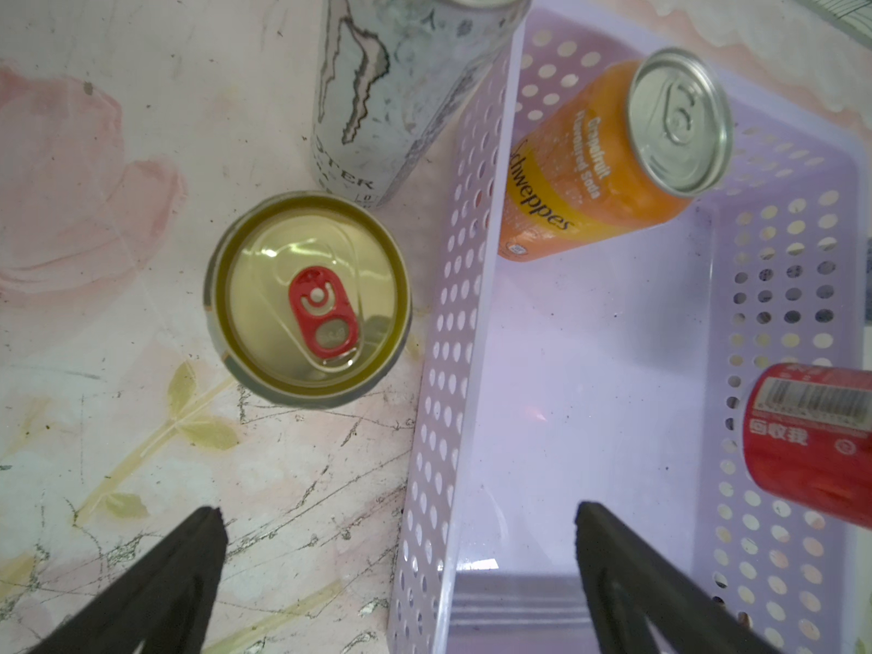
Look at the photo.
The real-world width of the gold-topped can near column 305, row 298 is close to 5.6 cm.
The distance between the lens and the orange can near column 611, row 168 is 14.3 cm.
